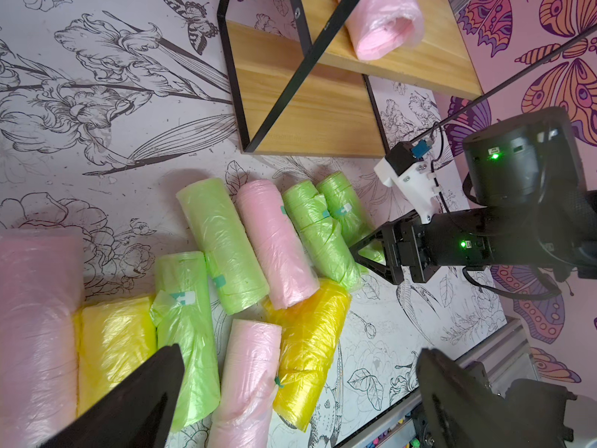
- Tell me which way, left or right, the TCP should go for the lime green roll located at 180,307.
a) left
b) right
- a) left
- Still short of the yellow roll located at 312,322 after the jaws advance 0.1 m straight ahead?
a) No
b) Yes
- b) Yes
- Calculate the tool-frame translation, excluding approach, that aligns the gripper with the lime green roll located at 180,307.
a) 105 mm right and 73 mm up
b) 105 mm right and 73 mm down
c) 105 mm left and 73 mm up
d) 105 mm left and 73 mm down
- d) 105 mm left and 73 mm down
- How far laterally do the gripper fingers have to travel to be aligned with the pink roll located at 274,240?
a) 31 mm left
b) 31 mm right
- a) 31 mm left
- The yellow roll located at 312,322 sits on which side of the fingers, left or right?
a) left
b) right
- b) right
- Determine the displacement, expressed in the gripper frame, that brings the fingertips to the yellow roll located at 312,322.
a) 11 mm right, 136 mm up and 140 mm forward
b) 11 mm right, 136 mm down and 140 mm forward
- b) 11 mm right, 136 mm down and 140 mm forward
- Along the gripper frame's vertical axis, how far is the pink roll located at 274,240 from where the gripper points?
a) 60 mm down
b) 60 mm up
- a) 60 mm down
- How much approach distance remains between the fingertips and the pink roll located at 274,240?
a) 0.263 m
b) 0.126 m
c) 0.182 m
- c) 0.182 m
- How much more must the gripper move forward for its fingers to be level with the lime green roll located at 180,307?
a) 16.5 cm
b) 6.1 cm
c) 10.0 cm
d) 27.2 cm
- c) 10.0 cm
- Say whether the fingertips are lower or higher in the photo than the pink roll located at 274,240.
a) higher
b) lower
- b) lower
